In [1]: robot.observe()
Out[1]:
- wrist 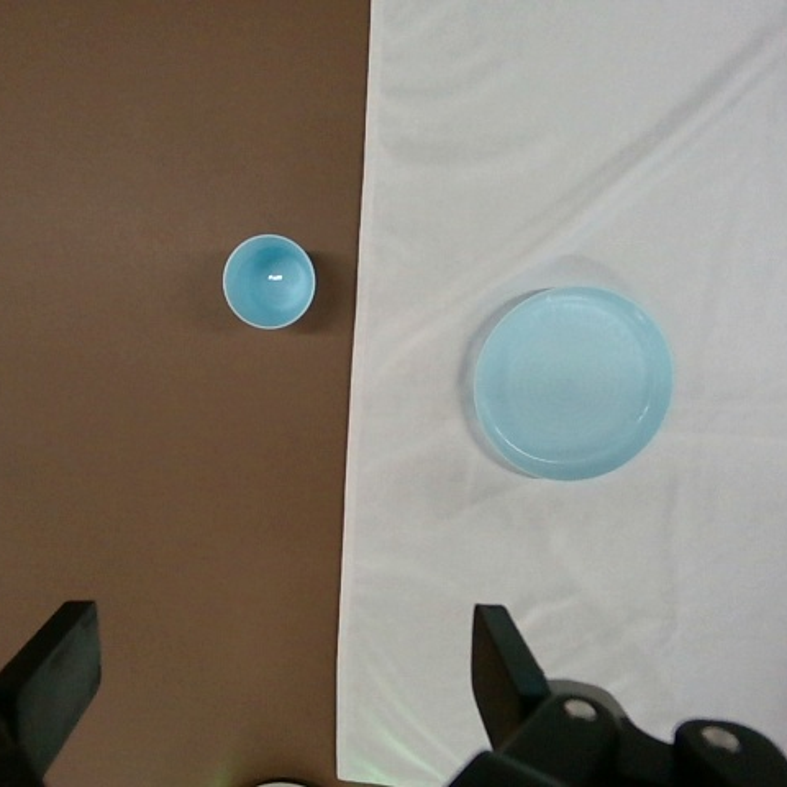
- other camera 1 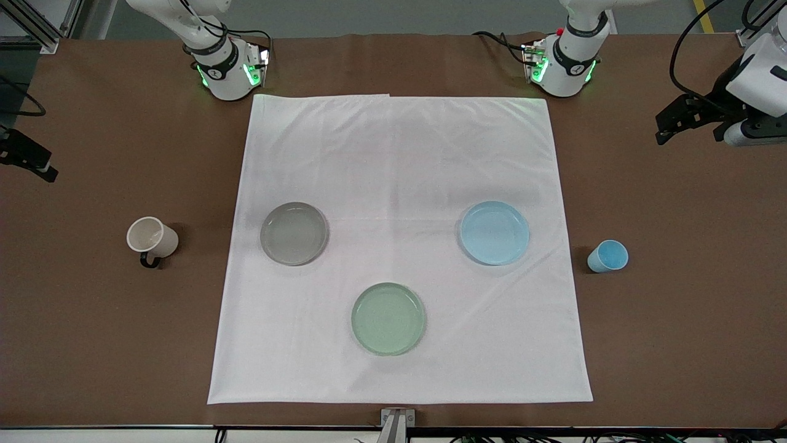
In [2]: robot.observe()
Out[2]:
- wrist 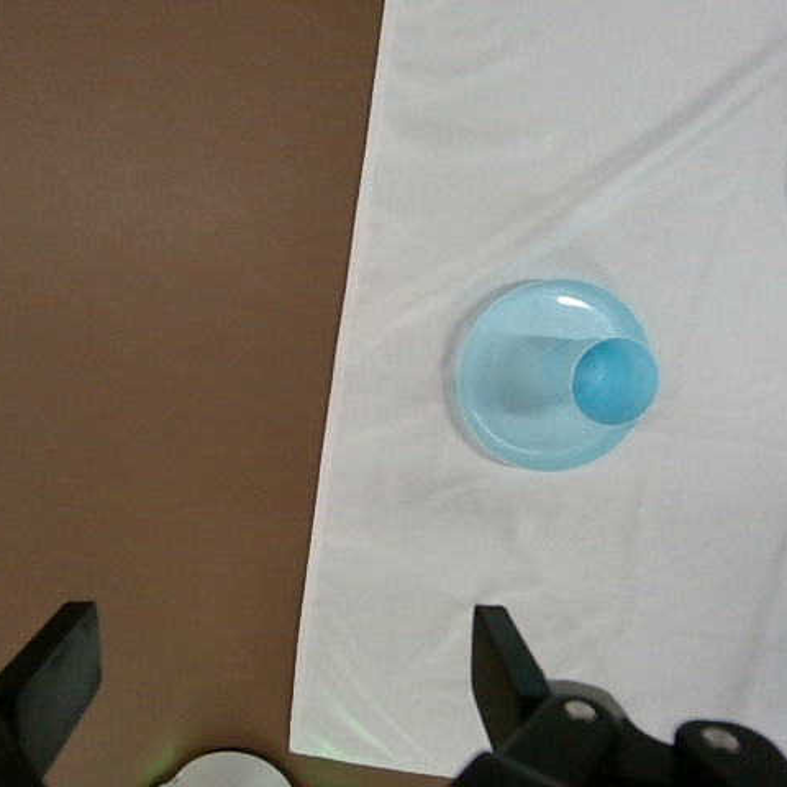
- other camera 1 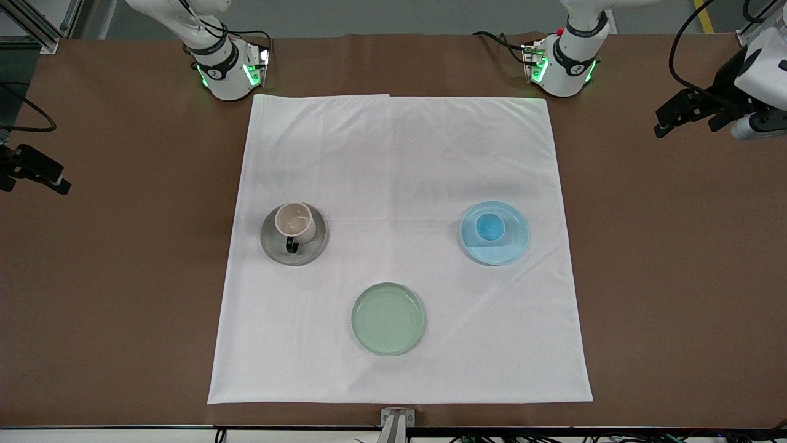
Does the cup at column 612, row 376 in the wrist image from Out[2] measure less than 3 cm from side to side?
No.

